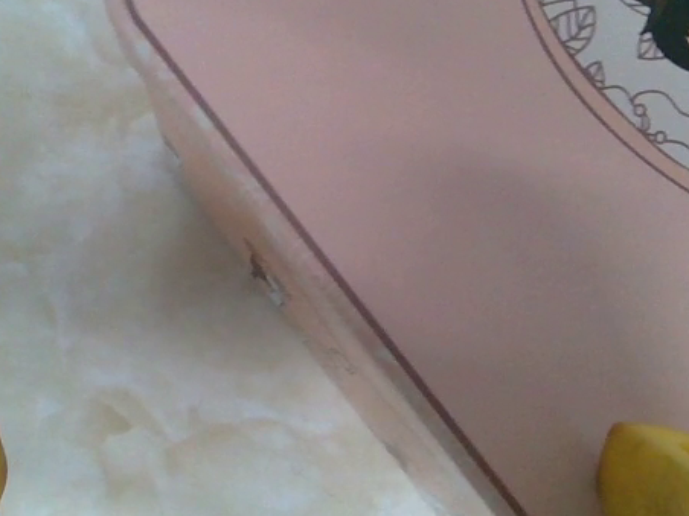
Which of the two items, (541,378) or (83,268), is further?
(83,268)

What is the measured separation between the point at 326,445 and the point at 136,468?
0.054 m

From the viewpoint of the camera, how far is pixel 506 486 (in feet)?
0.319

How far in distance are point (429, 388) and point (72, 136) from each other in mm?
140

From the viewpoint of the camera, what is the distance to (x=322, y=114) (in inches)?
4.06

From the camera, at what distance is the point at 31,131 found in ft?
0.579

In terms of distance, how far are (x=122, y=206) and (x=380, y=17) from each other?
0.105 metres

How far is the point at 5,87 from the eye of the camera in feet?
0.581

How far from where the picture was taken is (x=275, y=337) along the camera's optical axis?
179 mm

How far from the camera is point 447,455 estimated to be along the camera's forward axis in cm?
9.7

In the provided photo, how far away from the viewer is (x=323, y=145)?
0.102 m

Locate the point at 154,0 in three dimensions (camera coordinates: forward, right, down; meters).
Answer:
(0.102, -0.034, -0.046)

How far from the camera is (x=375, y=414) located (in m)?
0.157

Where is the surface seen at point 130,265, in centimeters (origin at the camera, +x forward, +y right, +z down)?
(17.5, -6.4, 0.2)

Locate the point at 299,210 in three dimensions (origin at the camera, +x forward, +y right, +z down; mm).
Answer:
(99, -8, -8)

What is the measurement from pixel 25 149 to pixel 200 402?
9.4 centimetres

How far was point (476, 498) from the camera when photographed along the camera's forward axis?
0.098m

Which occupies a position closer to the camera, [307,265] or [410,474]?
[307,265]

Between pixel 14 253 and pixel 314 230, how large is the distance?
0.380ft

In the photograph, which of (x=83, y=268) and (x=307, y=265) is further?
(x=83, y=268)

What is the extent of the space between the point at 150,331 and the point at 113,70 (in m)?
0.084
